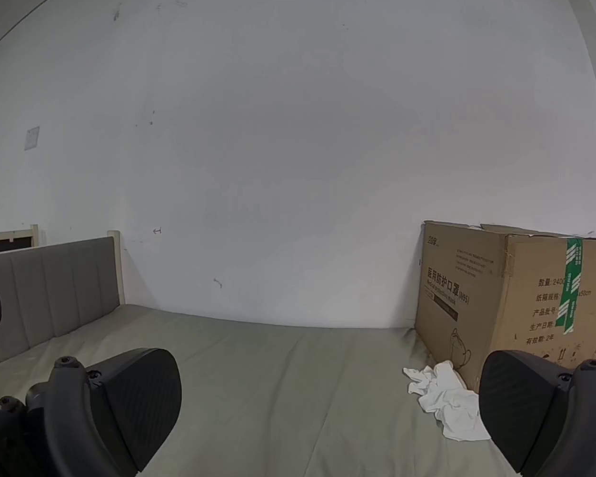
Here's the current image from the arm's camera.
From the camera, how far is the spot at (247, 126)? 45.3 inches
Can you tell me whether the spot at (348, 19) or the spot at (407, 452) is closer to the camera? the spot at (407, 452)
depth from camera for the spot at (254, 37) 43.3 inches
